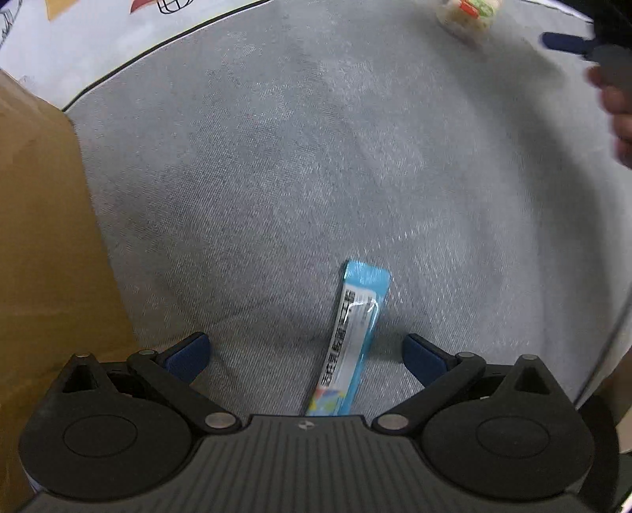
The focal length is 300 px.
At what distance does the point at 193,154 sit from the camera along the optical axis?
0.464 feet

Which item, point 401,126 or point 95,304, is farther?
point 401,126

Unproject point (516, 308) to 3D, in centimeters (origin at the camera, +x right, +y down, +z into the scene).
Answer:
(12.1, 2.6, 13.9)

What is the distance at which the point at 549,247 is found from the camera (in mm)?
142

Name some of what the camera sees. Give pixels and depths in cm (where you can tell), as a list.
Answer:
- brown cardboard box wall (43, 245)
- long blue snack stick pack (351, 339): 13.6 cm

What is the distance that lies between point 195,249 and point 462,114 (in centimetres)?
17.4

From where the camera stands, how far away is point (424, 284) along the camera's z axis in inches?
5.46

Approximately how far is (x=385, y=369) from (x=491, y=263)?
0.271 feet

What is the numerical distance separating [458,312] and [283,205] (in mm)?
105

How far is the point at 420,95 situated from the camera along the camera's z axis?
0.146m

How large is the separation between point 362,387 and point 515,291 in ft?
0.341

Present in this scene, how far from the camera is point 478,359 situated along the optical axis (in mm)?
87

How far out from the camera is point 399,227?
0.140 metres

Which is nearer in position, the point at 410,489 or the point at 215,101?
the point at 410,489

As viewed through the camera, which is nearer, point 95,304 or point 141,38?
point 95,304

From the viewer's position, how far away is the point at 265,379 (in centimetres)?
13.5

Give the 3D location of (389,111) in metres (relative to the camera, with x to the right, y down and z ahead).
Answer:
(0.045, -0.086, 0.144)

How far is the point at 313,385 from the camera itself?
13.5 cm
